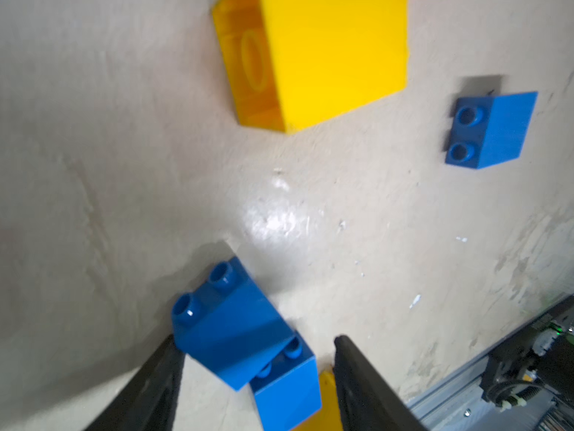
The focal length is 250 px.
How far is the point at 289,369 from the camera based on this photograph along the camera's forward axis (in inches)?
4.44

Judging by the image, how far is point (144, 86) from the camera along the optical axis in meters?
0.06

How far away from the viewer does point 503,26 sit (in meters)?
0.13

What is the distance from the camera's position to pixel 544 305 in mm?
337

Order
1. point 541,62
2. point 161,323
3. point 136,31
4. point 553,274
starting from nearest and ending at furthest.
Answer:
point 136,31 → point 161,323 → point 541,62 → point 553,274

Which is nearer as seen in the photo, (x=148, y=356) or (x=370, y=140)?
(x=148, y=356)

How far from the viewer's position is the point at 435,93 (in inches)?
4.88

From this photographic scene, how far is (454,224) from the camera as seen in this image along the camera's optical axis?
0.17 m

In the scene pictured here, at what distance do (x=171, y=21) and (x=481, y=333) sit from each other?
333mm

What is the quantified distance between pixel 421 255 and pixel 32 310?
0.607 ft

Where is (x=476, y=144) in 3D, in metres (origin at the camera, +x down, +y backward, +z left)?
(-0.032, -0.131, -0.090)

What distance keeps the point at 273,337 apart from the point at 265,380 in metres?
0.02

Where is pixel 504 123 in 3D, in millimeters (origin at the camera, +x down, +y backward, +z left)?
(-41, -131, -103)

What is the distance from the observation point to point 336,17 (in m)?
0.05

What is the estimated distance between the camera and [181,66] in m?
0.07

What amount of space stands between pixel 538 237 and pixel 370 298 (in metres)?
0.20

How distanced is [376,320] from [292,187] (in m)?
0.11

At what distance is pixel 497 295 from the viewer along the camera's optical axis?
251mm

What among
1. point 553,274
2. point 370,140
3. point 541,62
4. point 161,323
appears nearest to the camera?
point 161,323

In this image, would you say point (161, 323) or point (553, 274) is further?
point (553, 274)

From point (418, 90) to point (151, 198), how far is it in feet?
0.39

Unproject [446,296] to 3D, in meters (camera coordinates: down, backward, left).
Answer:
(0.056, -0.201, -0.116)
